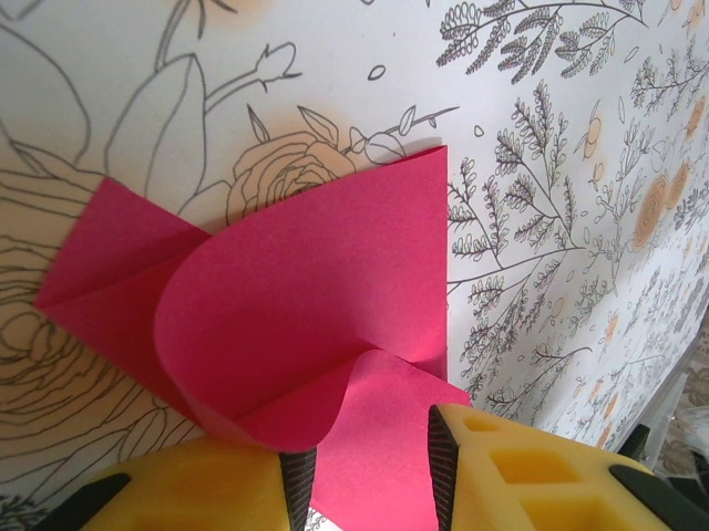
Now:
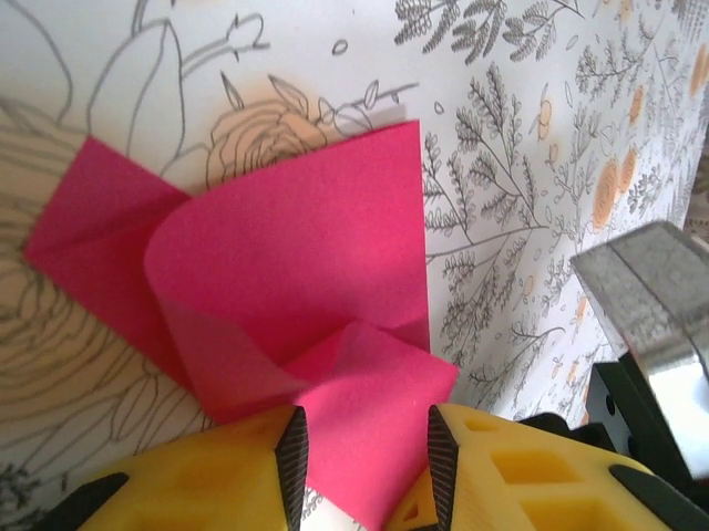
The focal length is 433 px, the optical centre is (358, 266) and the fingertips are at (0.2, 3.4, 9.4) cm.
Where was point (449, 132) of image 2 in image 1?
[487, 155]
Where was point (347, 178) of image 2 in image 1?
[371, 207]
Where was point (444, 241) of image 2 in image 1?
[473, 267]
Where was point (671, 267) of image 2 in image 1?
out of view
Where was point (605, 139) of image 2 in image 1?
[656, 155]
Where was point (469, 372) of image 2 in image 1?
[486, 394]
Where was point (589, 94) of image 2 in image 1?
[645, 108]
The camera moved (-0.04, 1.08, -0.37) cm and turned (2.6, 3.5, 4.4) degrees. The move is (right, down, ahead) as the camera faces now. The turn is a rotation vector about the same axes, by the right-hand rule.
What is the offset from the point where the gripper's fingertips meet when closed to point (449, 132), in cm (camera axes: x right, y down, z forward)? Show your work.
Same point in image 1: (487, 155)
Lens distortion: small
Corrected for the turn = (487, 155) rotated by (-2.6, -3.5, -4.4) degrees = (450, 169)
Shift in y = 169 − 132 = 37 px
Pixels from centre = 169 − 266 = -97 px
Depth = (focal length × move down − pixels from centre × move ahead) ÷ shift = (433 × 1.08 − (-97) × (-0.37)) ÷ 37 = (467.64 − 35.89) ÷ 37 = 431.75 ÷ 37 = 11.7 cm
Right of the camera = (x − centre x) × depth ÷ focal length = (449 − 358) × 11.7 ÷ 433 = 2.5 cm
Down from the camera = (y − centre y) × depth ÷ focal length = (132 − 266) × 11.7 ÷ 433 = -3.6 cm
Offset = (right, down, depth) − fingertips = (2.5, -3.6, 11.7) − (0.2, 3.4, 9.4) = (2.3, -7.0, 2.3) cm
Is that point where the fingertips would close? no
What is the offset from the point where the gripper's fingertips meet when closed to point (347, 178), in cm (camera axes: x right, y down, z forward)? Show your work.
Same point in image 1: (371, 207)
Lens distortion: small
Corrected for the turn = (371, 207) rotated by (-2.6, -3.5, -4.4) degrees = (341, 227)
Shift in y = 227 − 178 = 49 px
Pixels from centre = 227 − 266 = -39 px
Depth = (focal length × move down − pixels from centre × move ahead) ÷ shift = (433 × 1.08 − (-39) × (-0.37)) ÷ 49 = (467.64 − 14.43) ÷ 49 = 453.21 ÷ 49 = 9.2 cm
Right of the camera = (x − centre x) × depth ÷ focal length = (347 − 358) × 9.2 ÷ 433 = -0.2 cm
Down from the camera = (y − centre y) × depth ÷ focal length = (178 − 266) × 9.2 ÷ 433 = -1.9 cm
Offset = (right, down, depth) − fingertips = (-0.2, -1.9, 9.2) − (0.2, 3.4, 9.4) = (-0.4, -5.3, -0.2) cm
Is that point where the fingertips would close? no
